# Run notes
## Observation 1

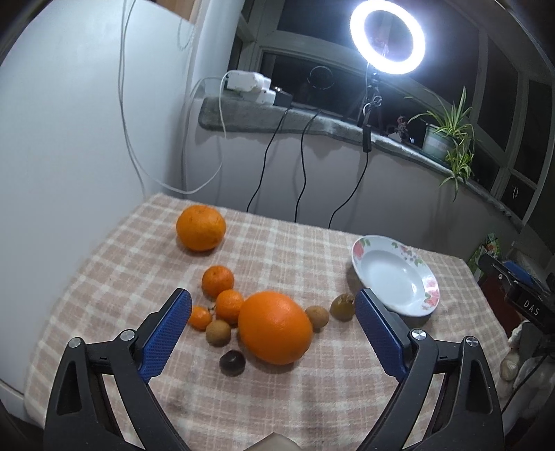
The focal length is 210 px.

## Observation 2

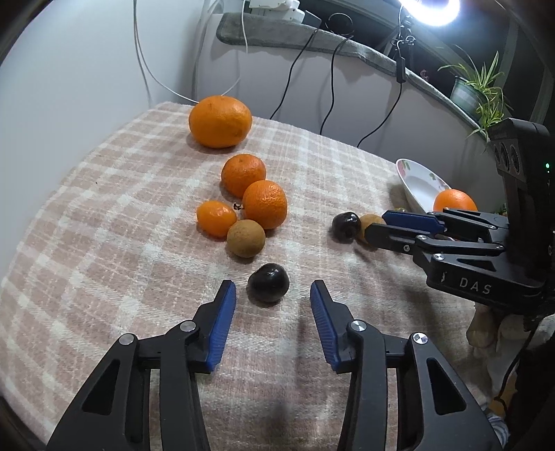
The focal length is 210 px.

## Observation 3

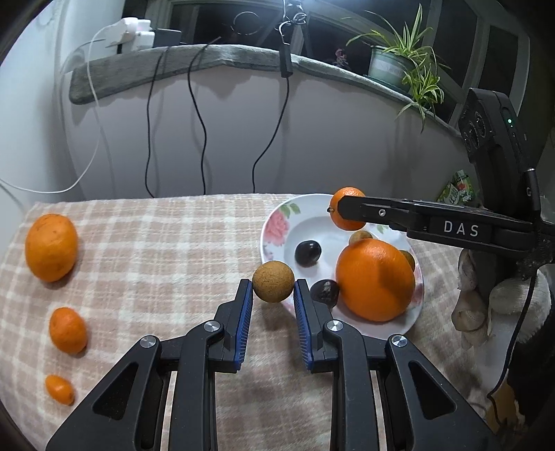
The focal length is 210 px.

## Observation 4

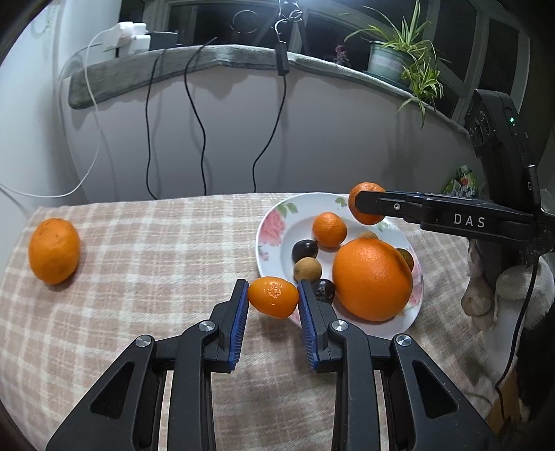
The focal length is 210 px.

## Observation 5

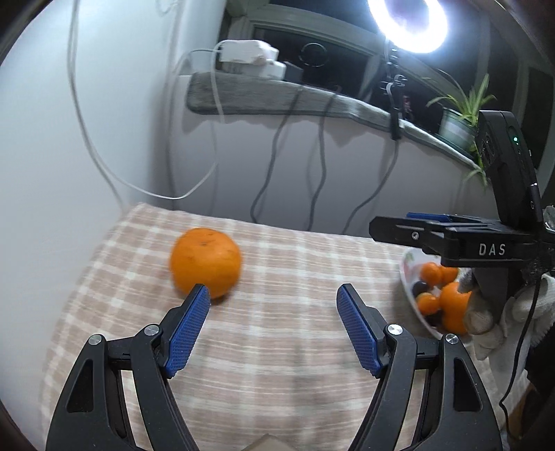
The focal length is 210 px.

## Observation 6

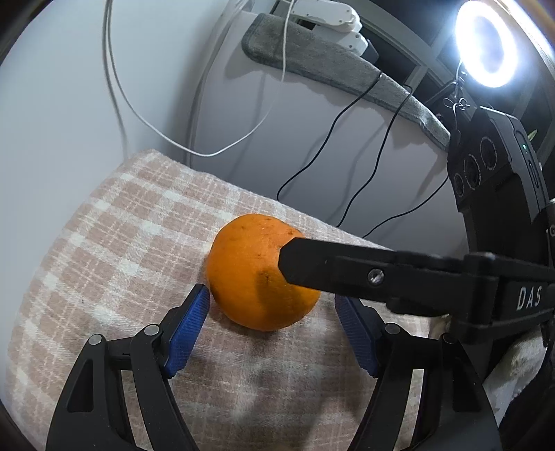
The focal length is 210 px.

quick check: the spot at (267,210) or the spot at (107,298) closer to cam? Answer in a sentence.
Of the spot at (267,210) and the spot at (107,298), the camera is closer to the spot at (107,298).
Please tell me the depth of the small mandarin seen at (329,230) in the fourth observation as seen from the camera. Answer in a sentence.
Looking through the camera, the small mandarin seen at (329,230) in the fourth observation is about 21.0 cm away.
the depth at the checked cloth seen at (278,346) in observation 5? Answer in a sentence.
Measured from the camera, the checked cloth seen at (278,346) in observation 5 is 17.7 cm away.
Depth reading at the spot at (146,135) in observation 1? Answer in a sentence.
Along the camera's viewing axis, the spot at (146,135) in observation 1 is 32.7 cm out.
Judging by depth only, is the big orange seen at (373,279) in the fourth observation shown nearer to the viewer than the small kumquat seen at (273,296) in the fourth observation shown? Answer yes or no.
no
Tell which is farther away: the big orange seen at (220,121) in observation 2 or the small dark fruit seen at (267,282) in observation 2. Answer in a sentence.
Between the small dark fruit seen at (267,282) in observation 2 and the big orange seen at (220,121) in observation 2, the one that lies farther from the camera is the big orange.
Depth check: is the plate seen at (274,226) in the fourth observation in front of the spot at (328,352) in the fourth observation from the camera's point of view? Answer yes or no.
no
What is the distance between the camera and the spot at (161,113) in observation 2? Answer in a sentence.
From the lens, the spot at (161,113) in observation 2 is about 26.3 cm away.
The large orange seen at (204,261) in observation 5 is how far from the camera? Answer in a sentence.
Measured from the camera, the large orange seen at (204,261) in observation 5 is 17.7 cm away.
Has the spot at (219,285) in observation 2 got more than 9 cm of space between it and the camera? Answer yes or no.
yes
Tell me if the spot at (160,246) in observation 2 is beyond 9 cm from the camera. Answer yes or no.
yes
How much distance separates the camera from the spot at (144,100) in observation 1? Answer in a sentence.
Along the camera's viewing axis, the spot at (144,100) in observation 1 is 27.8 cm out.
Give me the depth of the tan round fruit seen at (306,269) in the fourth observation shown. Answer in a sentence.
The estimated depth of the tan round fruit seen at (306,269) in the fourth observation shown from the camera is 17.9 cm.
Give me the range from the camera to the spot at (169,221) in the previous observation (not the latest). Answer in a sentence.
The spot at (169,221) in the previous observation (not the latest) has a depth from the camera of 27.3 cm.
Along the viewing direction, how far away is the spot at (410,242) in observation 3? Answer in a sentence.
The spot at (410,242) in observation 3 appears at a camera distance of 27.9 cm.
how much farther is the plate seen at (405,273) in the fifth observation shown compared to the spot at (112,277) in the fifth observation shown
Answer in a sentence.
The depth gap between the spot at (112,277) in the fifth observation shown and the farther plate seen at (405,273) in the fifth observation shown is 5.1 cm.
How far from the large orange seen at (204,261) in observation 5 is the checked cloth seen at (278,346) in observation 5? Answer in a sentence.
Going straight from the checked cloth seen at (278,346) in observation 5 to the large orange seen at (204,261) in observation 5 covers 10.3 cm.
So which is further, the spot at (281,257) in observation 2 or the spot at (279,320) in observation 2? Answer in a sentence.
Ranking the spot at (281,257) in observation 2 and the spot at (279,320) in observation 2 by depth, the farther comes out as the spot at (281,257) in observation 2.
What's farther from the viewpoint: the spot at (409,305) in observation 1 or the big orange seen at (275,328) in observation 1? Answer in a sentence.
Ranking the spot at (409,305) in observation 1 and the big orange seen at (275,328) in observation 1 by depth, the farther comes out as the spot at (409,305) in observation 1.
